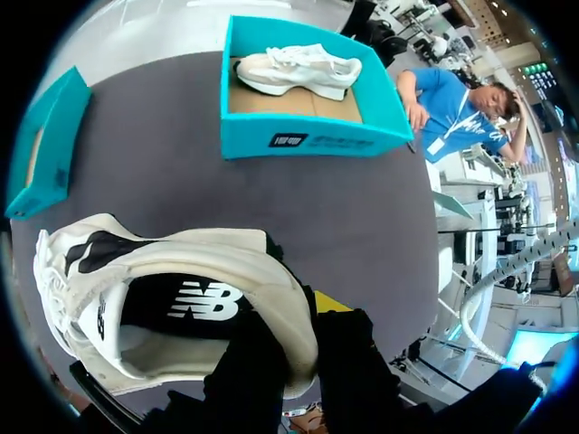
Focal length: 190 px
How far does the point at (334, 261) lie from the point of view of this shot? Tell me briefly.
Looks like 39.4cm.
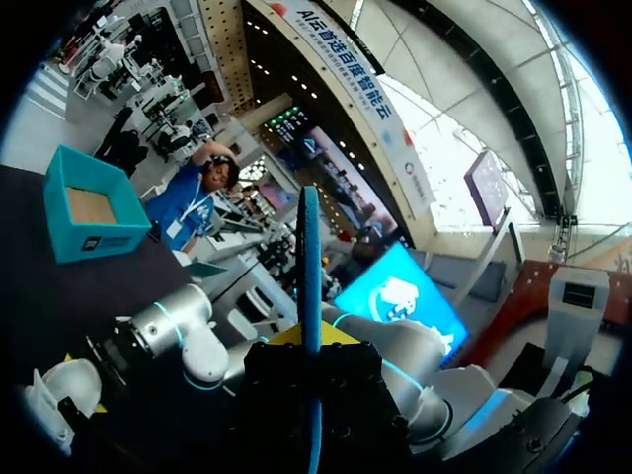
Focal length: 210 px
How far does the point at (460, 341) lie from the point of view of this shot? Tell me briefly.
Looks like 121.3cm.
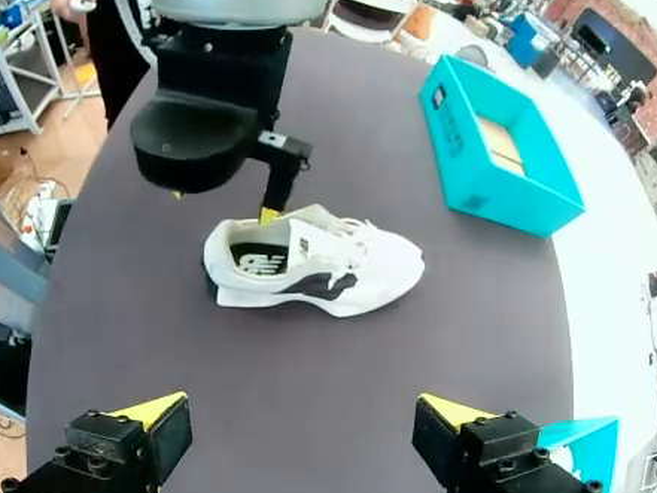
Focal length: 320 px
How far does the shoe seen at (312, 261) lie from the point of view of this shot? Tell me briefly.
Looks like 32.9cm.
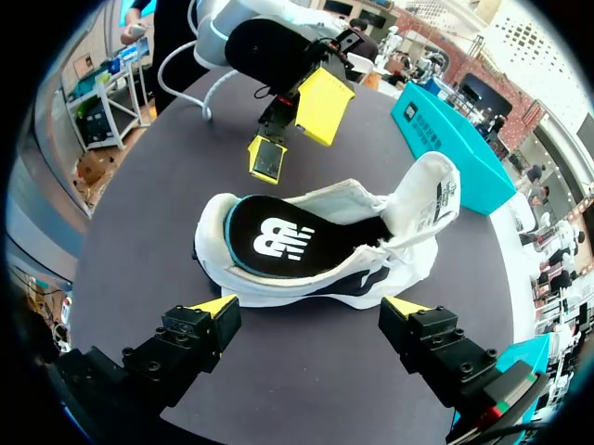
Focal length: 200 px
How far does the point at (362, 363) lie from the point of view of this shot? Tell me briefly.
Looks like 18.6cm.
